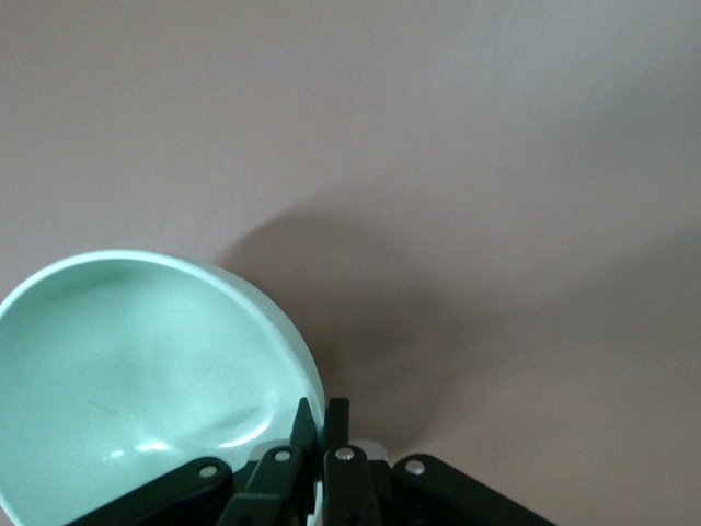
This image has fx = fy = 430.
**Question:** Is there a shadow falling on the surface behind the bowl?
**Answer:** Yes, a soft dark shadow falls on the surface beside the bowl.

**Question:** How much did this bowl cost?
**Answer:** I can't tell the bowl's price from a photo.

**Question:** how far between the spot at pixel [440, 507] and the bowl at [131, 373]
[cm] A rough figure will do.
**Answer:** 15 cm

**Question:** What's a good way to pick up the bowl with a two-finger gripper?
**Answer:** Pinch its rim gently and keep it level.

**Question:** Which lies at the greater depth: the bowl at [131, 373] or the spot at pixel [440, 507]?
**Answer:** the bowl at [131, 373]

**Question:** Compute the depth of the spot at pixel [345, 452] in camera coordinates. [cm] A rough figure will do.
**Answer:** 12 cm

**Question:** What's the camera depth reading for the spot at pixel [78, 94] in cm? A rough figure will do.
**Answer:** 22 cm

